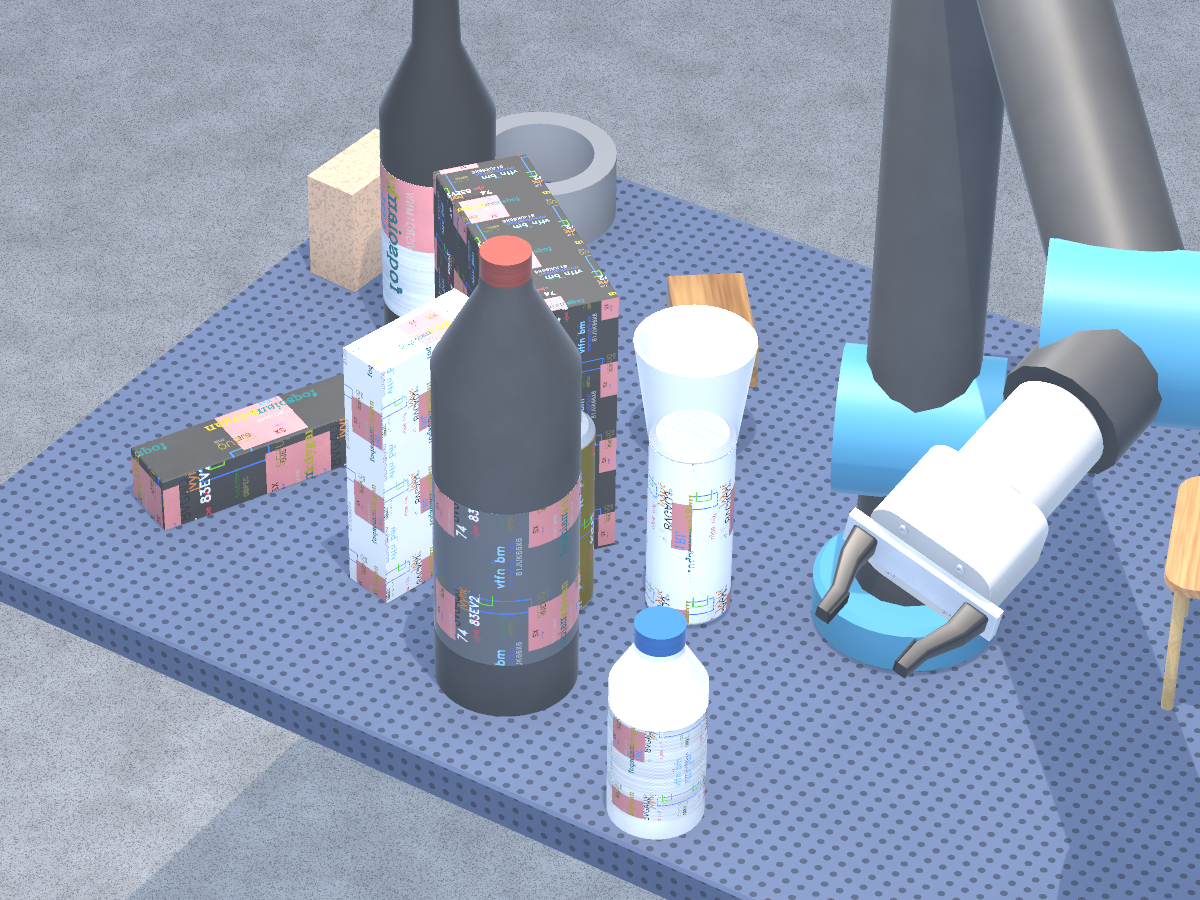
the cup at (x=695, y=362) camera range (m):
2.8
the can at (x=690, y=514)–point (x=89, y=205) distance (m):
2.0
direct distance point (x=419, y=414)–point (x=1141, y=406) (m):
0.6
